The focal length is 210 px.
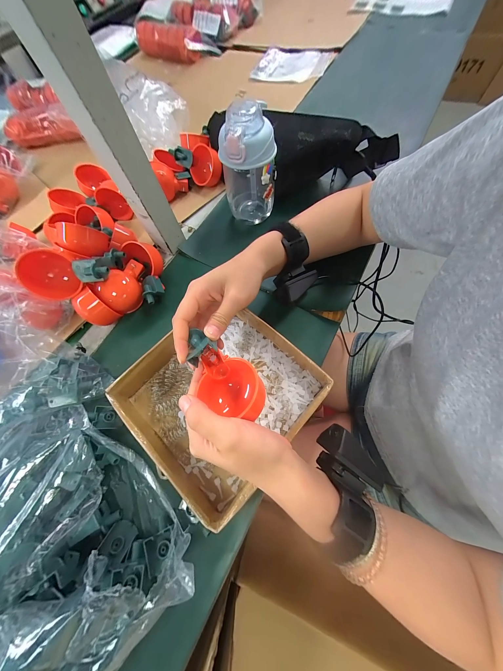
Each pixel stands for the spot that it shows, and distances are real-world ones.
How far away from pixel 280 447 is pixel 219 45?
1.186 m

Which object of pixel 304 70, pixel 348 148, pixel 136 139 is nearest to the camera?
pixel 136 139

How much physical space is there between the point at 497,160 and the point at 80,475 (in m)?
0.461

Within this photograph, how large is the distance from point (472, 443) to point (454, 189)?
0.741ft

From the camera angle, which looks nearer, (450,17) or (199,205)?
(199,205)

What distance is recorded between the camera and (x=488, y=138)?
16.5 cm

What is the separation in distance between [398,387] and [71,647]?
1.401ft

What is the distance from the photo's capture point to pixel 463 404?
0.204m

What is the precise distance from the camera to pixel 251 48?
68.3 cm

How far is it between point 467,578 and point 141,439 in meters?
0.311

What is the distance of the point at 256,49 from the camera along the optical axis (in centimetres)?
67.9

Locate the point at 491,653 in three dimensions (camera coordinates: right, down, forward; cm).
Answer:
(17.1, 22.7, 15.2)

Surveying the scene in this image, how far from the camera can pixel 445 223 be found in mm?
210

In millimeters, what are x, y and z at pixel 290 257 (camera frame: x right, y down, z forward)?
(49, -97, 265)

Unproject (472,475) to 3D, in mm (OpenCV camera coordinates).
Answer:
(194, 123, 187)

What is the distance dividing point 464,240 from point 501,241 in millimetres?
25

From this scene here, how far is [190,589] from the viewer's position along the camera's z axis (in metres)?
0.177

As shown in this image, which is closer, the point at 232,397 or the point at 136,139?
the point at 232,397

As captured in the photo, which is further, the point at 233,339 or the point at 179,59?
the point at 179,59

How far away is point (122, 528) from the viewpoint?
0.235m

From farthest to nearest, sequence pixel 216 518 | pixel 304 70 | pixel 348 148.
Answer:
pixel 304 70 → pixel 348 148 → pixel 216 518

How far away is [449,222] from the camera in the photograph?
0.680ft

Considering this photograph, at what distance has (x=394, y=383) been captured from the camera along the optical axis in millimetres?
343
